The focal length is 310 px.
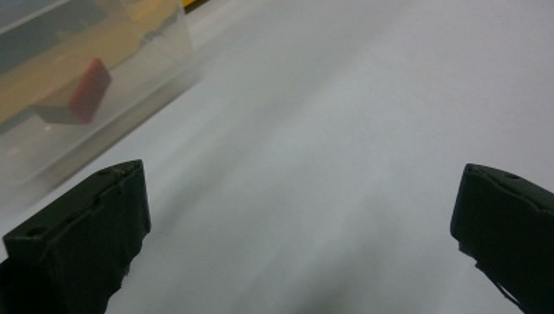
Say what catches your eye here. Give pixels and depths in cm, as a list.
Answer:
- small red block (88, 87): 14.4 cm

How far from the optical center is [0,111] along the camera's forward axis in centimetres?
11.8

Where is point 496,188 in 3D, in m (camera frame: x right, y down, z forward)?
(0.045, 0.006, 0.064)

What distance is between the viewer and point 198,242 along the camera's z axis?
147mm

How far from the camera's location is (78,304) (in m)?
0.061

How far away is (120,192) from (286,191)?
0.098 metres

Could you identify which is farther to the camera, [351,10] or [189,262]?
[351,10]

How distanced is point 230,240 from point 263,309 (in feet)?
0.112

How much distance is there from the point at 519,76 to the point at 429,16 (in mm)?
79

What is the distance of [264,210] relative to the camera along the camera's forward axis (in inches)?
6.17

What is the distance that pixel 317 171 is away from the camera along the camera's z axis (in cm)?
16.9

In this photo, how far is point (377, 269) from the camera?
0.466ft

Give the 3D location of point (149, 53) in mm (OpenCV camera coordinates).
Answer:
(-68, -56, 164)

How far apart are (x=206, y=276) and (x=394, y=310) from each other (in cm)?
8.4

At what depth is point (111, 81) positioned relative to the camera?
15.3cm

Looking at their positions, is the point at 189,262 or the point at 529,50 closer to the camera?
the point at 189,262

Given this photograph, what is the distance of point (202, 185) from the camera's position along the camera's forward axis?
16.4 cm

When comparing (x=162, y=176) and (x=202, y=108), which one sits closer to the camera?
(x=162, y=176)
